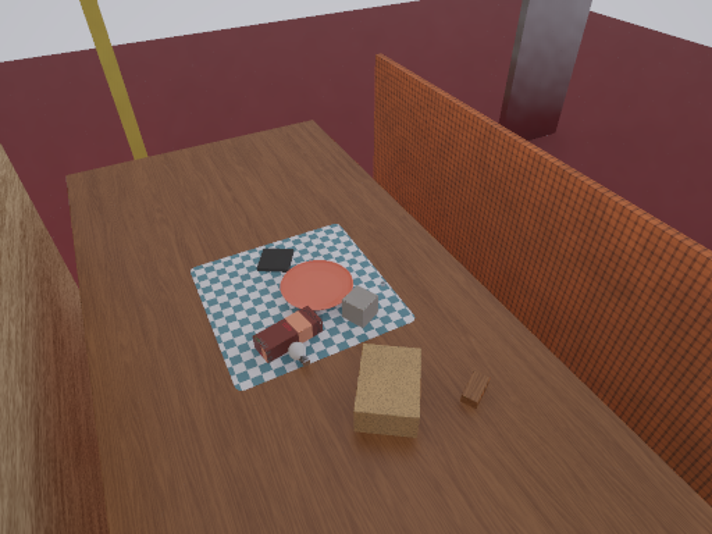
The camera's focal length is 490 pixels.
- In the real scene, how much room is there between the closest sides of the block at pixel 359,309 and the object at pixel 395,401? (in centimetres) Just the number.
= 7.7
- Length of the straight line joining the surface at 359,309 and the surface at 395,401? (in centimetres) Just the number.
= 19.3
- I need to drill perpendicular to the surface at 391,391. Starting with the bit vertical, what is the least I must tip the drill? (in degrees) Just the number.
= 0
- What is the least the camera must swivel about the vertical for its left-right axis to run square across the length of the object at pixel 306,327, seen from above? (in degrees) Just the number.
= 52
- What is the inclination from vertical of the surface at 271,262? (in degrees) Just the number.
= 88
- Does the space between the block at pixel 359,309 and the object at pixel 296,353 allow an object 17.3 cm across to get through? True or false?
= false
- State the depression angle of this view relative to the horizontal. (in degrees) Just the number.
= 41
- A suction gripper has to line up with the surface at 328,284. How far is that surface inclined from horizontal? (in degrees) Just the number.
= 0
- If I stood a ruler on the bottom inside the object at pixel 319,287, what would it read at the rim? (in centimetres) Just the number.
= 1.0
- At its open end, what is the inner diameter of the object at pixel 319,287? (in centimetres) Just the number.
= 13.5
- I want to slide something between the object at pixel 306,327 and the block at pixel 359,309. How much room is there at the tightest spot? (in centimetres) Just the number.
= 4.6
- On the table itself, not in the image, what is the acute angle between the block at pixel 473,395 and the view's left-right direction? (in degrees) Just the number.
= 58
